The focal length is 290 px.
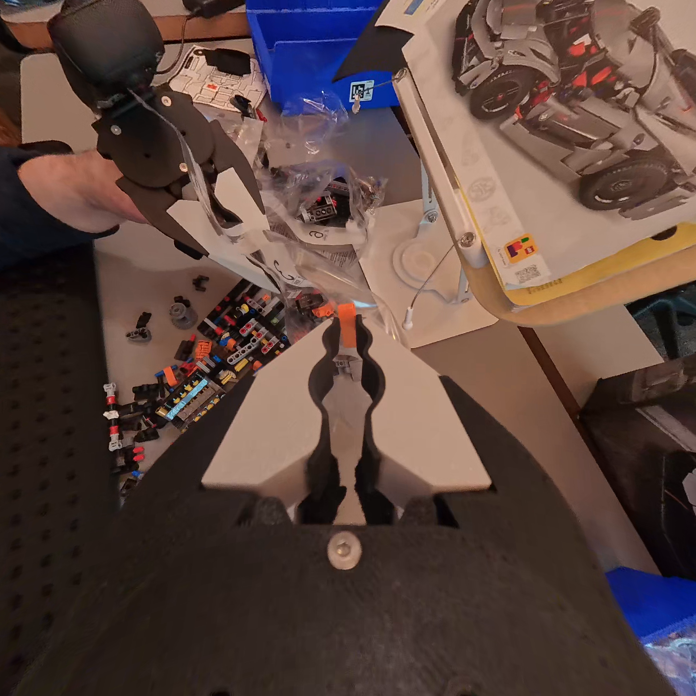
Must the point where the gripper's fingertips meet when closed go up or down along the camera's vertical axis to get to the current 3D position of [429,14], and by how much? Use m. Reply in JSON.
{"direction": "up", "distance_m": 0.306}

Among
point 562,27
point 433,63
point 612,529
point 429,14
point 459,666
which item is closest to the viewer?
point 459,666

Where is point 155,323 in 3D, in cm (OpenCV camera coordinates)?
(-23.3, -2.9, 35.4)

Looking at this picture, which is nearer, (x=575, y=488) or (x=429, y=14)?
(x=429, y=14)

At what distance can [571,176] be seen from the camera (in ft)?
0.60

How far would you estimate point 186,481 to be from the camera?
0.208 ft

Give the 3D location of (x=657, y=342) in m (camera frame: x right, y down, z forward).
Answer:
(1.291, -0.022, 1.219)

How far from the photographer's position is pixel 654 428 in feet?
0.93

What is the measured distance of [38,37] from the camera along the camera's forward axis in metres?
0.48

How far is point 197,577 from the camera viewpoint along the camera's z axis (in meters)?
0.05

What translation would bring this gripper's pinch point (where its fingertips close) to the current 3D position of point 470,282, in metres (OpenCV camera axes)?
(0.097, -0.037, 0.080)

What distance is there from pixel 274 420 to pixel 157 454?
30.4 cm

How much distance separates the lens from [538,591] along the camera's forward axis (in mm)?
45

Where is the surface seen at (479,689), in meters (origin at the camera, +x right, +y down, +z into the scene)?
(0.017, 0.043, 0.037)

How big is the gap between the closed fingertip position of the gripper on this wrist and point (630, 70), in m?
0.22

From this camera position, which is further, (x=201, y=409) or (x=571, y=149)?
(x=201, y=409)

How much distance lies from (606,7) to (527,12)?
1.95 inches

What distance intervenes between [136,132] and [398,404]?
0.26m

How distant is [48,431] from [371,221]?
0.44 metres

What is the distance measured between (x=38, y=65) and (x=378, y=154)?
0.58m

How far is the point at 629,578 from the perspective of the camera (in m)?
0.28

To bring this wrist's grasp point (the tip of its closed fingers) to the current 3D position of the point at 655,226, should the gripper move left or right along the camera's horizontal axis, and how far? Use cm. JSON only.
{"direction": "right", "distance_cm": 15.5}

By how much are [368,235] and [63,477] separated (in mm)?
435

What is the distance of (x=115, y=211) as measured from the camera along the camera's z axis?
26.2 centimetres

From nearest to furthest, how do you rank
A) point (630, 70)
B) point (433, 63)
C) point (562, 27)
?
point (630, 70) < point (562, 27) < point (433, 63)

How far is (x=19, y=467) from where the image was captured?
272 millimetres

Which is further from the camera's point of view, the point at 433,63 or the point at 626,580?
the point at 626,580
